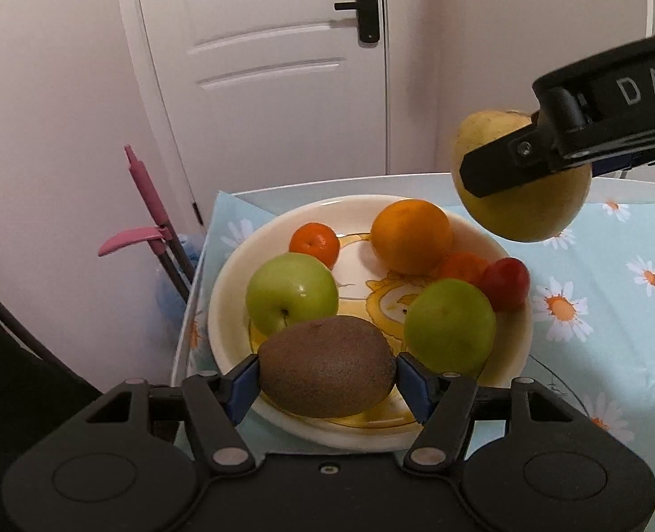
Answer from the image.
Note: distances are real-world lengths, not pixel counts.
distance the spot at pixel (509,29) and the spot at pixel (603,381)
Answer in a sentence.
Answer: It comes to 73.8 cm.
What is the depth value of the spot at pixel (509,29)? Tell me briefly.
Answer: Looks like 51.9 cm.
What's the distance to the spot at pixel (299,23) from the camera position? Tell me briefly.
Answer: 82.4 cm from the camera.
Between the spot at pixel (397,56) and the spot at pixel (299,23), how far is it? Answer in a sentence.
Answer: It's about 32.9 cm.
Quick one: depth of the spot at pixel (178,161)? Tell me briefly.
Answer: 108.9 cm, roughly.
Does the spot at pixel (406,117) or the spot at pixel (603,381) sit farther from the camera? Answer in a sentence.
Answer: The spot at pixel (406,117) is farther.
